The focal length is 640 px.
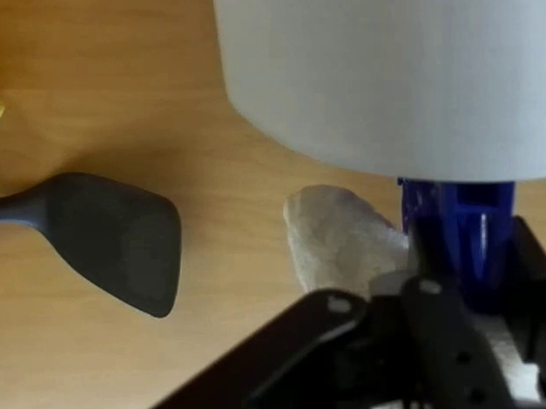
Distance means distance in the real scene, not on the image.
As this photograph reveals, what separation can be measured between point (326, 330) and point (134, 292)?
35.3cm

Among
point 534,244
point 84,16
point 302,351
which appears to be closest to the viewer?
point 302,351

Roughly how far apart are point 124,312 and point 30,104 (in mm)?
170

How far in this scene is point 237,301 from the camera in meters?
0.495

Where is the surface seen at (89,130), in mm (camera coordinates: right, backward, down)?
(-118, -435, -49)

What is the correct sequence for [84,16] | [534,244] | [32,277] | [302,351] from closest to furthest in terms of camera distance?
1. [302,351]
2. [534,244]
3. [84,16]
4. [32,277]

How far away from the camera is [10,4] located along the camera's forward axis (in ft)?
1.305

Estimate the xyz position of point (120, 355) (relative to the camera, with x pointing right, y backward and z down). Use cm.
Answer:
(-11.8, -52.8, 11.9)

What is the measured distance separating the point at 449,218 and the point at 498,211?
1.1 cm

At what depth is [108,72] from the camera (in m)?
0.414

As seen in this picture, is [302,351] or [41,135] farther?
[41,135]

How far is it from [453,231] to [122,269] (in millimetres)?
338

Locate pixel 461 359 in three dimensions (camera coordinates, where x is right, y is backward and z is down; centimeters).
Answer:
(2.8, -9.4, 2.3)

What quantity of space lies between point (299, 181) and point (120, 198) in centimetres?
11.6

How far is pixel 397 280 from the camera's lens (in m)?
0.138

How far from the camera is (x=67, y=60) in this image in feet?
1.353

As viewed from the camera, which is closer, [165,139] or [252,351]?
[252,351]

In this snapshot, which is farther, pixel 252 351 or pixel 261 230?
pixel 261 230

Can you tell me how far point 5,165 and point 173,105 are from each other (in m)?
0.123

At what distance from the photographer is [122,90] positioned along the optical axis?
41.9cm

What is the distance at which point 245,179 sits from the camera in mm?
443

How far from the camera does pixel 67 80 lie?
41.9 cm

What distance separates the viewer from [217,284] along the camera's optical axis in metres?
0.488
